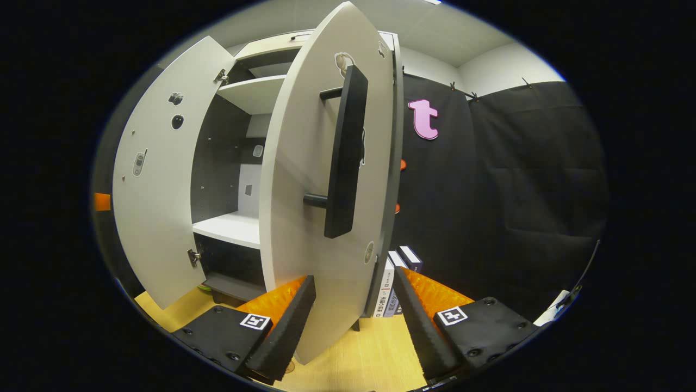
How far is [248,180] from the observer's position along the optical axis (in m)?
0.604

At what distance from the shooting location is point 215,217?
1.449 feet

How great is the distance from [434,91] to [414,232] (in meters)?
1.056

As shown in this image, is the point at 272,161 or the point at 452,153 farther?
the point at 452,153

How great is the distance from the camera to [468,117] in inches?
34.04

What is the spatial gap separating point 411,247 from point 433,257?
190mm

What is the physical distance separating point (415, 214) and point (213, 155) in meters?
0.932

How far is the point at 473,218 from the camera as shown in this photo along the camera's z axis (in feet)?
2.919

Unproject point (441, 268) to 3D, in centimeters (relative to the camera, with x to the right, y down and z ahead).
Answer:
(59.4, 49.5, 91.6)

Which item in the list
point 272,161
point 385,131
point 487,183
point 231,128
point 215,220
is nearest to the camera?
point 272,161

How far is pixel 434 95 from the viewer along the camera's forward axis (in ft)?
2.775

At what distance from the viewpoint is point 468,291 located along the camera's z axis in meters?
0.800

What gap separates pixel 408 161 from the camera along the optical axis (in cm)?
84.2

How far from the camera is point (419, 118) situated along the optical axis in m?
0.833

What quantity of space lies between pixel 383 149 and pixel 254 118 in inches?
24.24

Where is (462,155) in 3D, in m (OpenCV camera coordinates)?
(0.706, -0.316, 0.873)

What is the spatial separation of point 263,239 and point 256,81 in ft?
1.556

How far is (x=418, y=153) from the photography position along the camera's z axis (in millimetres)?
846

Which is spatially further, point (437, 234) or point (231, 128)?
point (437, 234)

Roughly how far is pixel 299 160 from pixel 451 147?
3.413 feet

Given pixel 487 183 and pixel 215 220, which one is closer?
pixel 215 220

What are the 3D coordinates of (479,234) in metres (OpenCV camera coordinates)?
(0.816, 0.244, 0.837)

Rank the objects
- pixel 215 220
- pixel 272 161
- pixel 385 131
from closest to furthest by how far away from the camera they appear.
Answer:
pixel 272 161, pixel 385 131, pixel 215 220
